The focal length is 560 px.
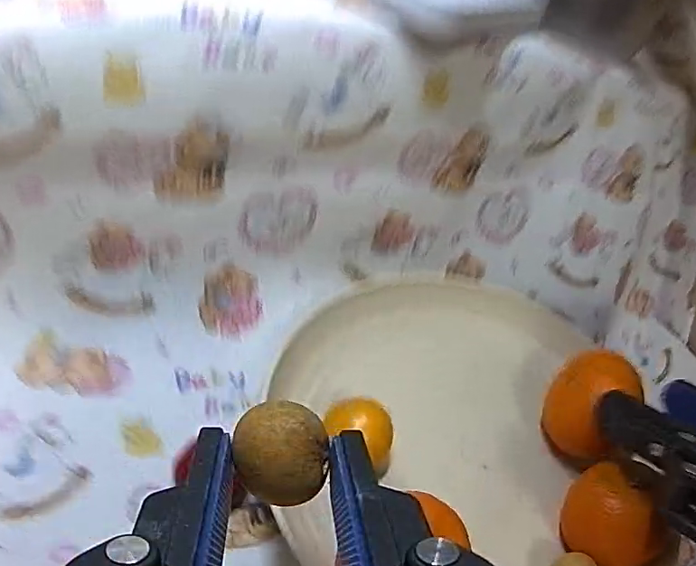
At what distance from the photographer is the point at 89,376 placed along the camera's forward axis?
21.5 cm

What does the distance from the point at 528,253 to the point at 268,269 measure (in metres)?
0.155

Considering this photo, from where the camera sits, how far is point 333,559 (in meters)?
0.175

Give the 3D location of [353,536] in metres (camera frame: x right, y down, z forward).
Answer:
(0.002, 0.041, 0.083)

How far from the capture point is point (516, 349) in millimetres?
281

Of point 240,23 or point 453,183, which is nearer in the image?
point 240,23

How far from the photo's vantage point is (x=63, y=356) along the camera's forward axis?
0.708 feet

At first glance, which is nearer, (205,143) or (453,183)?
(205,143)

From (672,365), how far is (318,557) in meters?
0.315

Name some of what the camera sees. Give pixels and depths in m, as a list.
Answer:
- brown fruit [281,451]: 0.115 m

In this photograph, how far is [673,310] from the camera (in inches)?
15.02

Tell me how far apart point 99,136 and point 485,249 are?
0.692ft

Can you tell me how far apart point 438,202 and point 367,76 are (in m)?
0.084

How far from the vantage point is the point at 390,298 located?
0.882 feet

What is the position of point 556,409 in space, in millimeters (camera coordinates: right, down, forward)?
(95, 55, 234)

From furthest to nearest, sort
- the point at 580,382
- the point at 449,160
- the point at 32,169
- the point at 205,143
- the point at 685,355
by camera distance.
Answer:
the point at 685,355, the point at 449,160, the point at 580,382, the point at 205,143, the point at 32,169

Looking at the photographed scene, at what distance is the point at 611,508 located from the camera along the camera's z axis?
18.6 centimetres

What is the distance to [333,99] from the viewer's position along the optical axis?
0.711 ft
